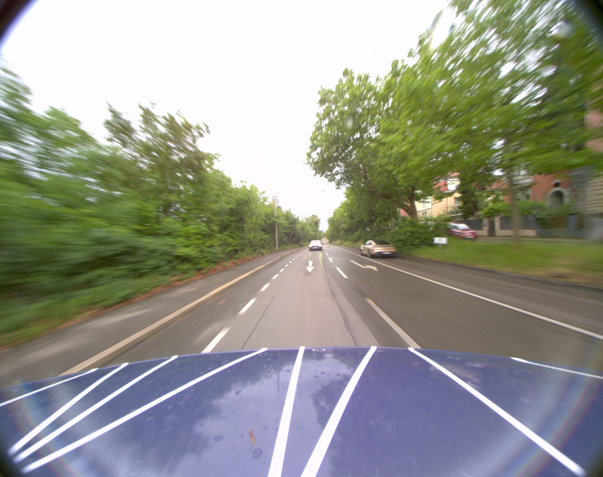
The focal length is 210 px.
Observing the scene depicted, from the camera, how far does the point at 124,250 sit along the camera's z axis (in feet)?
18.3

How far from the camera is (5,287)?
11.0 feet

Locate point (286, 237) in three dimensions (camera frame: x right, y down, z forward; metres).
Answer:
(-2.62, -0.55, 33.65)

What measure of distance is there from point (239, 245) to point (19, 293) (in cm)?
1108

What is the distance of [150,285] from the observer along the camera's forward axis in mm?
6316

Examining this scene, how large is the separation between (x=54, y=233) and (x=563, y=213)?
27562mm

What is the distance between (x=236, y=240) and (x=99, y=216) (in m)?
8.19

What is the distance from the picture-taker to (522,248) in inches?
342

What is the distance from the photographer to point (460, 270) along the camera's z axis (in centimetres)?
988

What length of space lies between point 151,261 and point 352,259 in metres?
13.0

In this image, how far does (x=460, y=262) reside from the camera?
34.0 feet

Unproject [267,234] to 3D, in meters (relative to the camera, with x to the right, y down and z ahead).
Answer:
(-4.10, -0.78, 24.65)

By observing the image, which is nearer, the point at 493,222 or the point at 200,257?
the point at 200,257

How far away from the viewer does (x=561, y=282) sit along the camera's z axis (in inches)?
242

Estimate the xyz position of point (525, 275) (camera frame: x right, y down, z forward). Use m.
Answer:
(7.61, 1.18, 7.22)

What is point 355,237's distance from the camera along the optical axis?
148 feet

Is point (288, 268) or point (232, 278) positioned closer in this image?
point (232, 278)

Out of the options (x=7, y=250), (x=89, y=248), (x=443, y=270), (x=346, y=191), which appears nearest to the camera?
(x=7, y=250)

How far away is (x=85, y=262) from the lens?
4.58 metres

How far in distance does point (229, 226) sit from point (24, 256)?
10.9 meters

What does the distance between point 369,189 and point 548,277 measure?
16572 millimetres

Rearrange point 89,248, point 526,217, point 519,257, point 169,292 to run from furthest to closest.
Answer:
point 526,217 > point 519,257 > point 169,292 > point 89,248

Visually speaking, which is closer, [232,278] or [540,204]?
[232,278]
